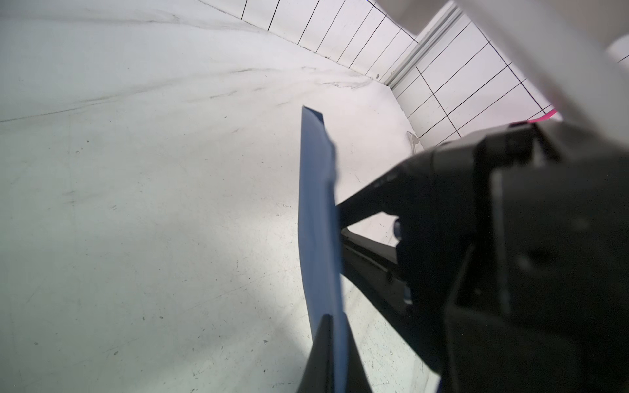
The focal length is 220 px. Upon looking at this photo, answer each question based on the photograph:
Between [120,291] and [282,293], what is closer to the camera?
[120,291]

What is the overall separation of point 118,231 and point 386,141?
51.9 cm

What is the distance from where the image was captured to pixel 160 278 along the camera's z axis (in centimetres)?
17.4

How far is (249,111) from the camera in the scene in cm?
31.5

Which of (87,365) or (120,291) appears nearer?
(87,365)

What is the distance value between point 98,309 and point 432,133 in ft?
2.662

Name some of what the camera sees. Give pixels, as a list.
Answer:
- envelope (317, 221)

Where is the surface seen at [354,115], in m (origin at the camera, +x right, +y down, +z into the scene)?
(0.069, -0.179, 0.511)

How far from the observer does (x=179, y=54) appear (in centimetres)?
28.5

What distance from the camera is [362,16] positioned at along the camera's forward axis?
1.726ft

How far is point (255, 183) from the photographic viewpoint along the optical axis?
26.5 cm

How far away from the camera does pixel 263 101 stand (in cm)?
34.3

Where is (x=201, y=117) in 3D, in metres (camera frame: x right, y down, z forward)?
(-0.146, -0.090, 0.263)

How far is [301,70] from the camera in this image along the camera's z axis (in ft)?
1.499

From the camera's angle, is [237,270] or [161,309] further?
[237,270]

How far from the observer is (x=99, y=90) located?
0.208 meters

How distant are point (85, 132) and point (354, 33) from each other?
57.1cm

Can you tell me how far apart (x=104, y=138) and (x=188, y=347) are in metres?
0.181
